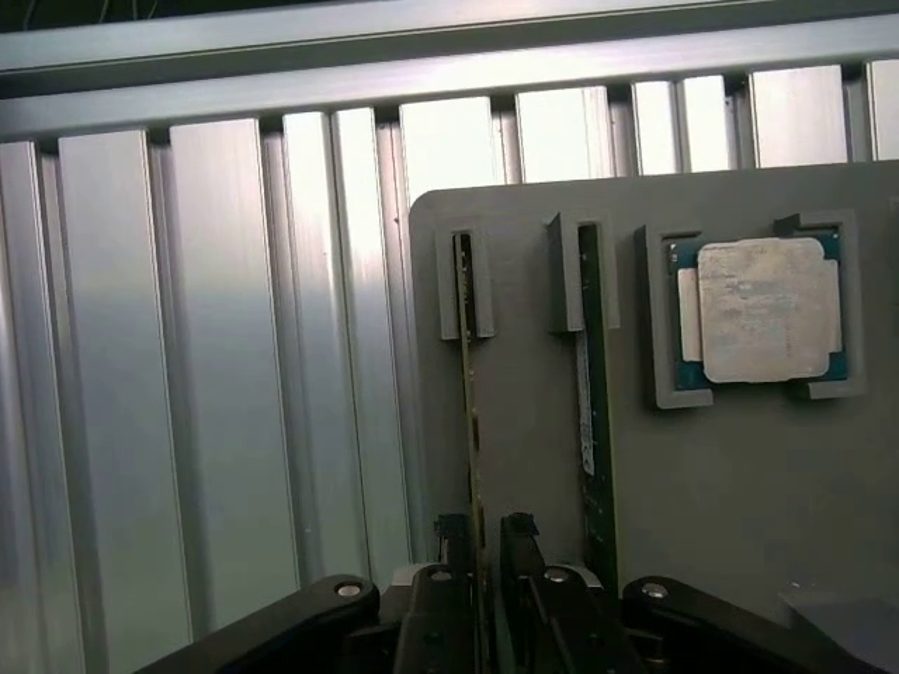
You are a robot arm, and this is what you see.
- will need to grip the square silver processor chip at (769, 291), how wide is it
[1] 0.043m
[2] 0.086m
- 1
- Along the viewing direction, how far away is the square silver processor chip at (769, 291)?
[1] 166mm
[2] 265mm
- 1
